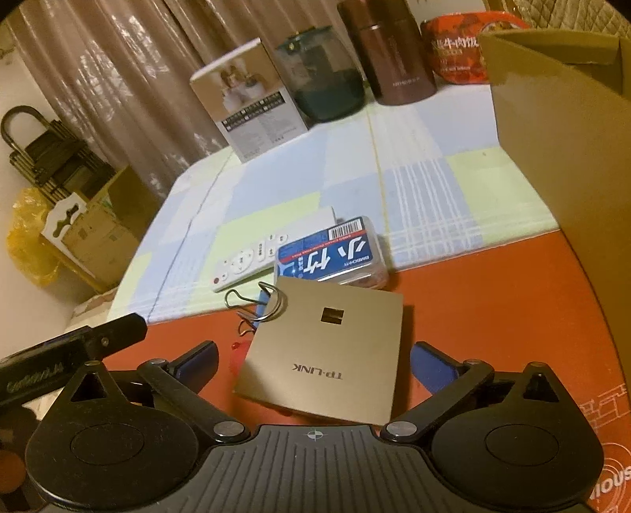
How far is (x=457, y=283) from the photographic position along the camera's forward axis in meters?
0.191

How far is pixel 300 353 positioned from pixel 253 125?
426 mm

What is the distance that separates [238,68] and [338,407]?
1.529ft

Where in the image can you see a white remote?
(252, 257)

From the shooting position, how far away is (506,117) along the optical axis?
0.662ft

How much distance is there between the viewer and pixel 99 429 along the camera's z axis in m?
0.046

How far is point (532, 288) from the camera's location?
16.0 cm

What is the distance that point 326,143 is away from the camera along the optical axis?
406mm

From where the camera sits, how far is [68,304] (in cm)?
119.5

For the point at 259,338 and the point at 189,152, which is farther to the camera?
the point at 189,152

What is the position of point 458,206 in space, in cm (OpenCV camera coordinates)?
(12.5, -5.7, 23.0)

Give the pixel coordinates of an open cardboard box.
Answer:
(559,130)

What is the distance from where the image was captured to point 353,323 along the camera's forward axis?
0.480 feet

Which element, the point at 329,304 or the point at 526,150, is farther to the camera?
the point at 526,150

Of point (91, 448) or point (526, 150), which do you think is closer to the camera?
point (91, 448)

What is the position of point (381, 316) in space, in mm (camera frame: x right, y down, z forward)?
(35, 22, 148)

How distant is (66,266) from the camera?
1.046 metres

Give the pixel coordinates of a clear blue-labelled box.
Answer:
(333,252)

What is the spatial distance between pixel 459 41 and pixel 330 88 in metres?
0.237

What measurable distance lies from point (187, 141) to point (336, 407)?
1.640m
